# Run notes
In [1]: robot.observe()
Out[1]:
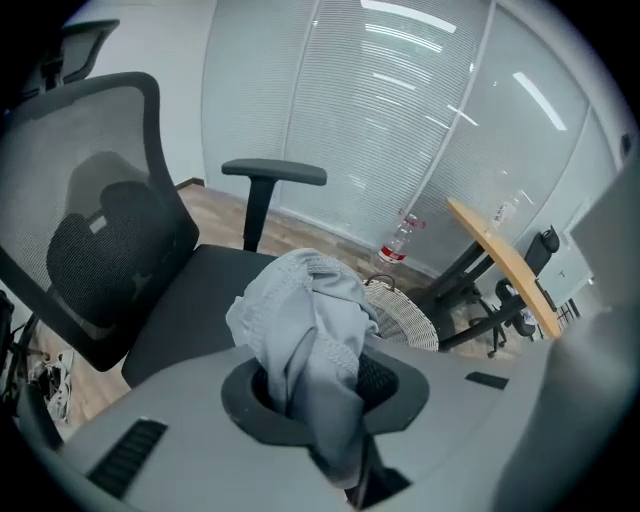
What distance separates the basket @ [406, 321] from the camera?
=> 60 centimeters.
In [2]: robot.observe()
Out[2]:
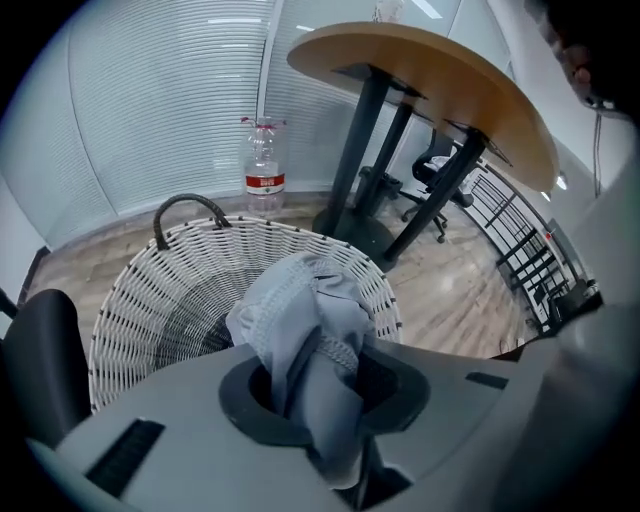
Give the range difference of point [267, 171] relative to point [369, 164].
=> -40 centimeters.
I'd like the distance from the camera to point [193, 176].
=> 70 centimeters.
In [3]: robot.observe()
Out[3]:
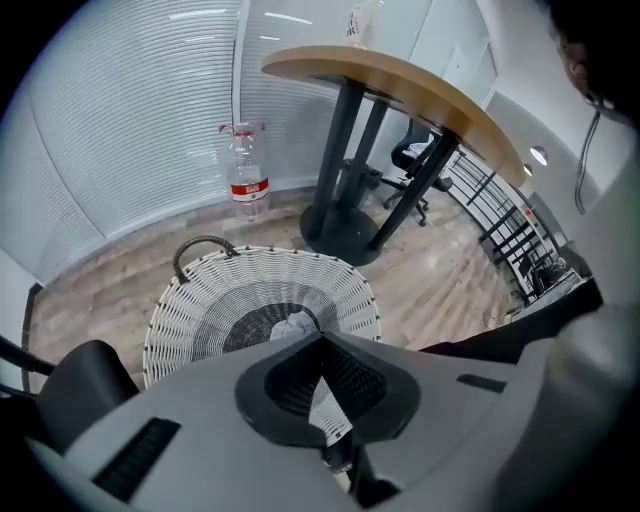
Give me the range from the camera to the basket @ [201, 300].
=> 28 centimeters.
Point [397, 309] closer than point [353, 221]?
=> Yes.
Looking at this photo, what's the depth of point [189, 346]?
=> 24 centimeters.
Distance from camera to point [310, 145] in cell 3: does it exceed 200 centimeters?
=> No.
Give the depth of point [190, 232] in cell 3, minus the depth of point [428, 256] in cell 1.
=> -55 centimeters.
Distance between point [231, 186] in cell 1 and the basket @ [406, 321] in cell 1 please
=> 196 centimeters.
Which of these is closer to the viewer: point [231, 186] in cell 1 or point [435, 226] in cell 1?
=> Point [435, 226] in cell 1.
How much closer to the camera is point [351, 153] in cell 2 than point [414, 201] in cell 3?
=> 17 centimeters.
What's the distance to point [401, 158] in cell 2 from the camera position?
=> 110 centimeters.
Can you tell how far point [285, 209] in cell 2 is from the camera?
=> 94 centimeters.
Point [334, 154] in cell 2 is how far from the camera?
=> 97 centimeters.
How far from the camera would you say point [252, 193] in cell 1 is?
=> 34 centimeters.
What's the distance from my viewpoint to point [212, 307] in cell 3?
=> 32 centimeters.
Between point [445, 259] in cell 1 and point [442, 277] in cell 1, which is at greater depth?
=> Point [445, 259] in cell 1.
